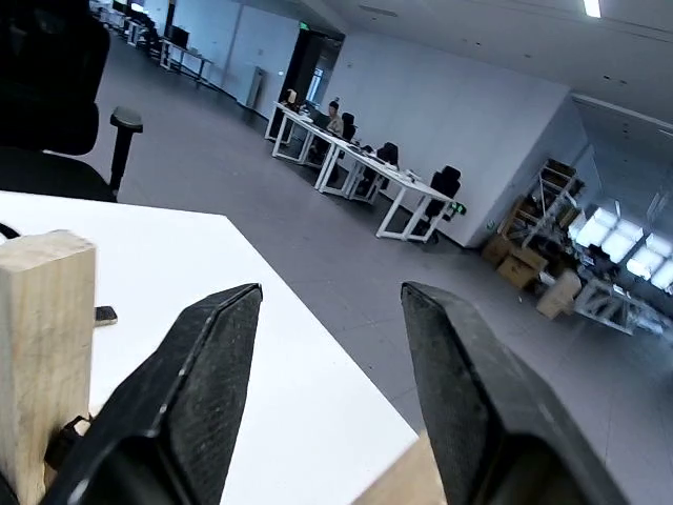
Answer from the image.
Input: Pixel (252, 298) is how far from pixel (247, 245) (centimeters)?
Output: 58.9 centimeters
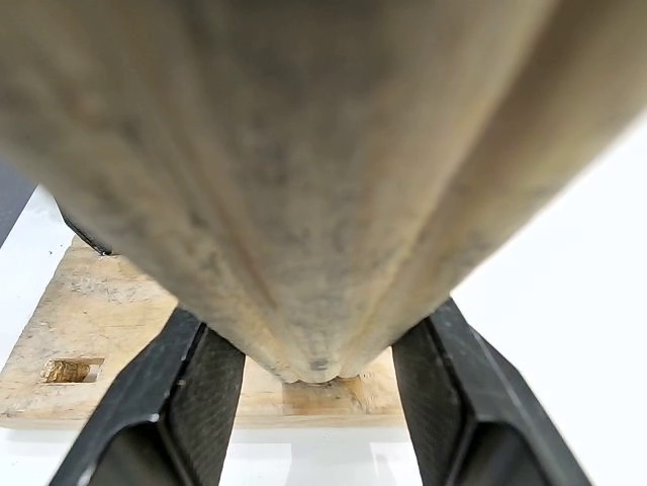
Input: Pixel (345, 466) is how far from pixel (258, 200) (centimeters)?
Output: 12.5 centimeters
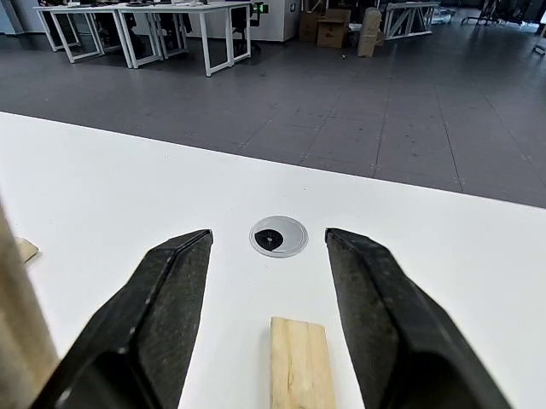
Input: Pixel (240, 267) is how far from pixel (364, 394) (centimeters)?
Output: 17.7 centimeters
